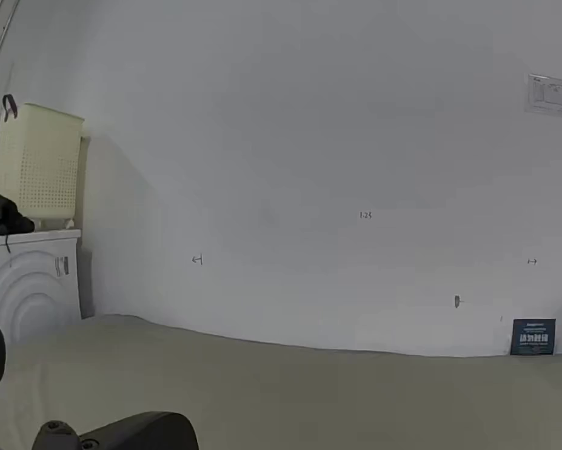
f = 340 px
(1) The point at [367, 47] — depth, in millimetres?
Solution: approx. 1156 millimetres
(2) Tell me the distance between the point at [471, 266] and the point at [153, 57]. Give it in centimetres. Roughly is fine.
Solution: approx. 161 centimetres
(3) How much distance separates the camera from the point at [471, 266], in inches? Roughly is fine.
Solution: approx. 41 inches
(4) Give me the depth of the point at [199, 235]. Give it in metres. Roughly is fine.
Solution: approx. 1.35 metres
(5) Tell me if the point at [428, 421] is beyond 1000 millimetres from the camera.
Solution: no
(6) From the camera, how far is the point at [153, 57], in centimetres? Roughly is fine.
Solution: approx. 146 centimetres
